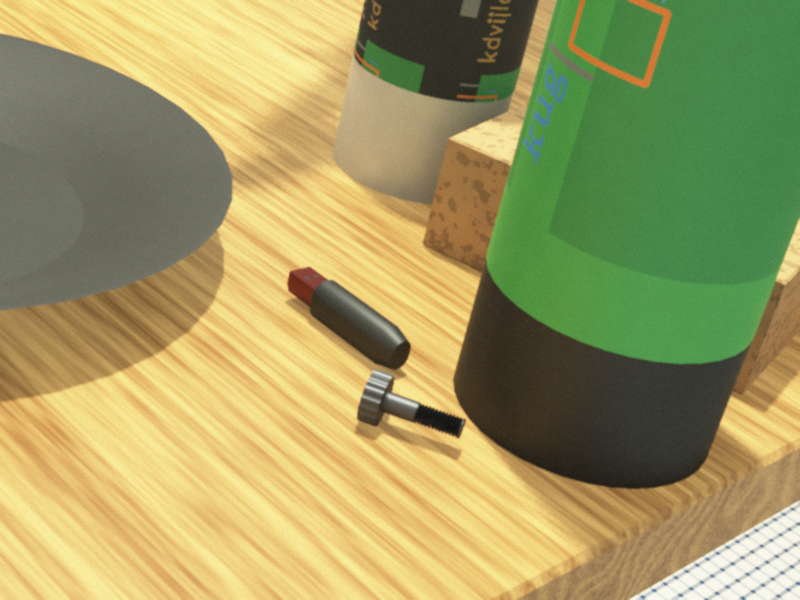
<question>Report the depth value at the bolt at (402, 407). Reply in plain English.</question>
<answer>It's 15.0 inches away.</answer>
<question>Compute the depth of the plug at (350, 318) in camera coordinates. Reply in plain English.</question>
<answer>About 16.3 inches from the camera.</answer>
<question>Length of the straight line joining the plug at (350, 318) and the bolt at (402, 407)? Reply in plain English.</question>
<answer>The distance is about 1.7 inches.</answer>
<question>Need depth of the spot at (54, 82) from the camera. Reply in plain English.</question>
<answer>Close to 19.6 inches.</answer>
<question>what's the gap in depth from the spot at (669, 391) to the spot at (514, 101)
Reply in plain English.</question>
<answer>Looks like 10.3 inches.</answer>
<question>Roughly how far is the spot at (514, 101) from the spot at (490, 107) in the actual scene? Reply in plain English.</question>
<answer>approx 5.0 inches</answer>
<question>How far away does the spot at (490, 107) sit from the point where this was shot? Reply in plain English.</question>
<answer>Close to 20.0 inches.</answer>
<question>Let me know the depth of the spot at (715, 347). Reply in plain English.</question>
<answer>Roughly 14.6 inches.</answer>
